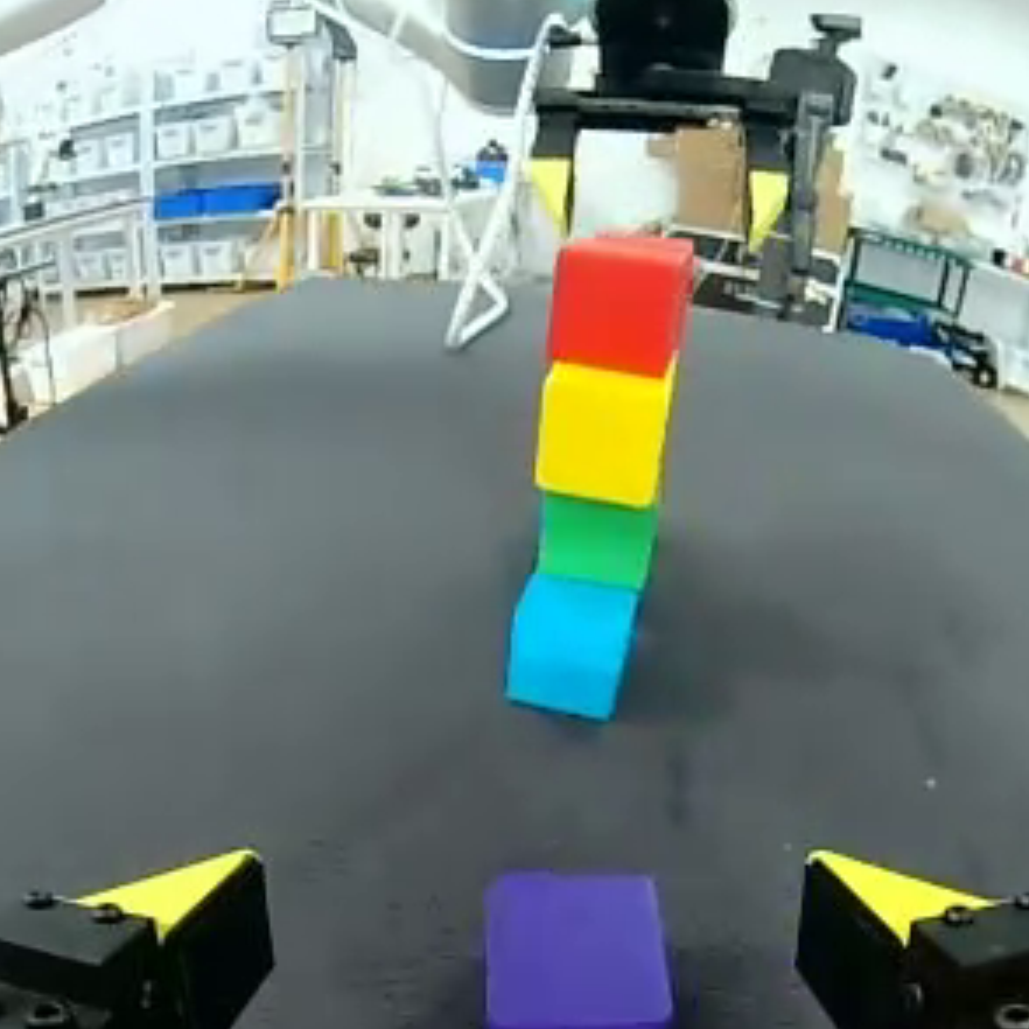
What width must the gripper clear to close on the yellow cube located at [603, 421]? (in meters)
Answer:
Around 0.031 m
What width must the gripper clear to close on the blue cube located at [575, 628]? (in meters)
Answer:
Around 0.031 m
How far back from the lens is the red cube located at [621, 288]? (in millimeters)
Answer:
Around 168 mm
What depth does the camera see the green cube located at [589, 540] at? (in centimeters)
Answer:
Around 19.7 cm
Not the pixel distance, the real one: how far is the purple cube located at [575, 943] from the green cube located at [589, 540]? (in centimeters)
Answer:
Around 11.1 cm
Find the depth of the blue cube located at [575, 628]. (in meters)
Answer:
Around 0.193 m
